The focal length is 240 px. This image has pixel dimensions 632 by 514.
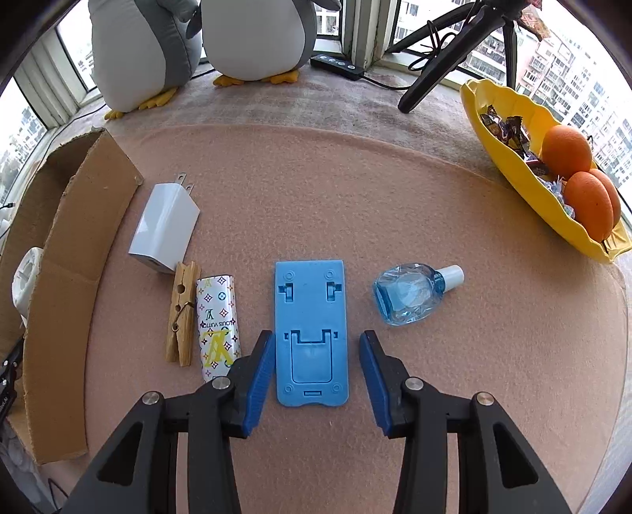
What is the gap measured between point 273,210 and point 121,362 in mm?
149

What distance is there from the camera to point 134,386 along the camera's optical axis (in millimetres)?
113

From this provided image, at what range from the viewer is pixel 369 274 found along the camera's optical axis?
0.449 feet

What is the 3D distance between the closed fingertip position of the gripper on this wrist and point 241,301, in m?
0.048

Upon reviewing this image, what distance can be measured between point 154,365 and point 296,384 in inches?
3.55

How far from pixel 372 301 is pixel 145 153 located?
0.247 m

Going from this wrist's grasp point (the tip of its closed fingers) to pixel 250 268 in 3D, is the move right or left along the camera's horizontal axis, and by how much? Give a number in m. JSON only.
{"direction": "left", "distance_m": 0.040}

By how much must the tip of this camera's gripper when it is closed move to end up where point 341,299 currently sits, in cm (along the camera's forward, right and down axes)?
(-0.6, 1.1, -2.4)

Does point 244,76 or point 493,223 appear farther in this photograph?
point 244,76

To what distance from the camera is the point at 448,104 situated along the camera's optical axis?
0.667 ft

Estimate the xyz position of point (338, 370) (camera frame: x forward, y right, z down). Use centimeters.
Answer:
(11.4, 1.0, 4.7)

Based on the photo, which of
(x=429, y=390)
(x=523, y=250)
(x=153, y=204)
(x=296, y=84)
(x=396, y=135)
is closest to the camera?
(x=429, y=390)

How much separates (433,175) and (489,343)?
0.128m

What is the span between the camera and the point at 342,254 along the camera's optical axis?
0.462 feet

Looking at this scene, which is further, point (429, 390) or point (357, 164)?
point (357, 164)

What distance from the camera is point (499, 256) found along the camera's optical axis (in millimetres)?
141

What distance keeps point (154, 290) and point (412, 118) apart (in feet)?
0.859

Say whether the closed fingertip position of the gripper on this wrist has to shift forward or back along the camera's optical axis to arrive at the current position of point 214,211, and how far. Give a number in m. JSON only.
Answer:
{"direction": "forward", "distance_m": 0.021}

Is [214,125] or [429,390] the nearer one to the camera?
[429,390]

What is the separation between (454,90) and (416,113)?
12.4 cm

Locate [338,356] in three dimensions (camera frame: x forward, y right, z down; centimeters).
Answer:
(11.5, 1.1, 4.0)

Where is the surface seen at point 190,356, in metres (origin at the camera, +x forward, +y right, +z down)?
(0.120, -0.072, 0.046)

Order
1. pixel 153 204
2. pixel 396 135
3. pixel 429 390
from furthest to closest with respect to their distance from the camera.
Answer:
pixel 396 135 > pixel 153 204 > pixel 429 390

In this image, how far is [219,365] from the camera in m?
0.111

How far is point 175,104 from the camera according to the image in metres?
0.206

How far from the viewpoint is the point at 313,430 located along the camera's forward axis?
11.0 cm

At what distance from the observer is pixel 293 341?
0.117m
